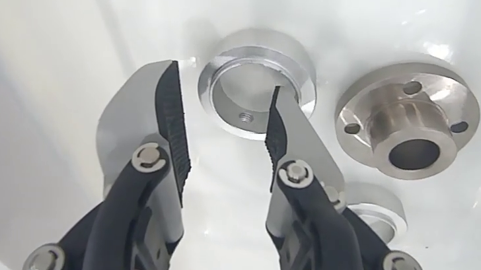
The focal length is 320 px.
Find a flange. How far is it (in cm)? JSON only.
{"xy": [407, 122], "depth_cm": 11.5}
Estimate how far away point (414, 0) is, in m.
0.11
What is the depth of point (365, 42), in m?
0.12
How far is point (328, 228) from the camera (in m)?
0.07
